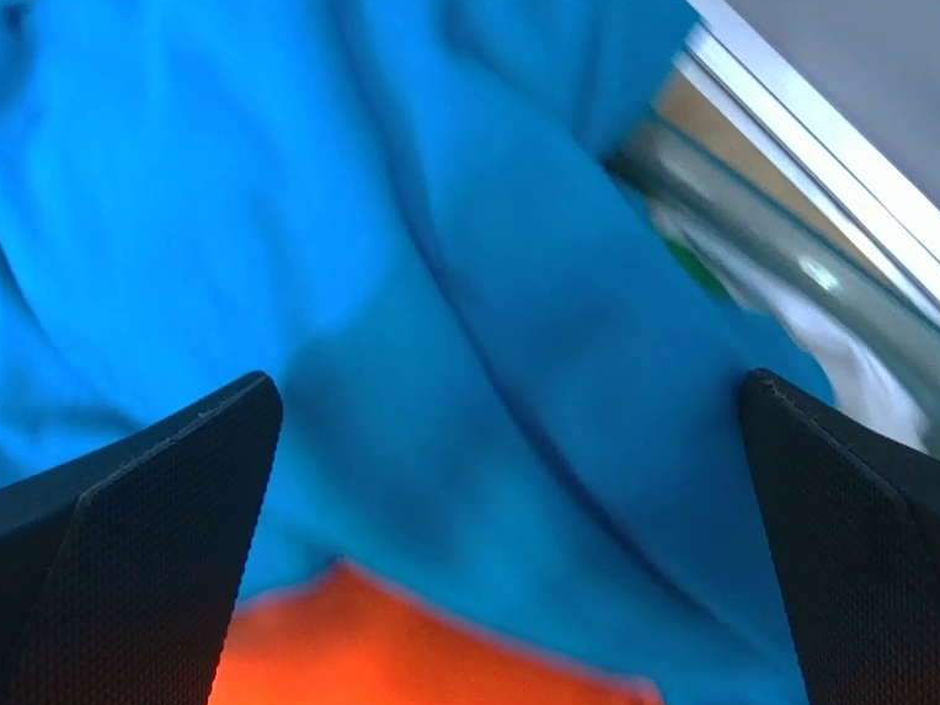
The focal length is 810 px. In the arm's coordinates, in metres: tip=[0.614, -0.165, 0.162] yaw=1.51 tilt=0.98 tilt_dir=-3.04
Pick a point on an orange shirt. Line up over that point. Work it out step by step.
Orange shirt: at (430, 666)
Spot straight below the gripper: (517, 390)
Error right in the image ~ -0.023 m
Error up in the image ~ -0.057 m
Image right, in the arm's axes = (cos(yaw), sin(yaw)) = (cos(1.51), sin(1.51)) = (0.061, 0.998)
Image up, in the arm's axes = (-sin(yaw), cos(yaw)) = (-0.998, 0.061)
Move = error right * image right + error up * image up = -0.023 * (0.061, 0.998) + (-0.057) * (-0.998, 0.061) = (0.055, -0.026) m
Goal = tip + move = (0.614, -0.165) + (0.055, -0.026) = (0.669, -0.191) m
Length of the move = sqrt(0.055**2 + (-0.026)**2) = 0.061 m
Lined up to begin with (within 0.02 m)? 0.061 >= 0.02, so no
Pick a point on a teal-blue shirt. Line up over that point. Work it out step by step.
Teal-blue shirt: at (356, 223)
Spot straight below the gripper: (517, 390)
Error right in the image ~ -0.031 m
Error up in the image ~ 0.033 m
Image right, in the arm's axes = (cos(yaw), sin(yaw)) = (cos(1.51), sin(1.51)) = (0.061, 0.998)
Image up, in the arm's axes = (-sin(yaw), cos(yaw)) = (-0.998, 0.061)
Move = error right * image right + error up * image up = -0.031 * (0.061, 0.998) + 0.033 * (-0.998, 0.061) = (-0.035, -0.029) m
Goal = tip + move = (0.614, -0.165) + (-0.035, -0.029) = (0.579, -0.194) m
Length of the move = sqrt((-0.035)**2 + (-0.029)**2) = 0.045 m
Lined up to begin with (within 0.02 m)? 0.045 >= 0.02, so no
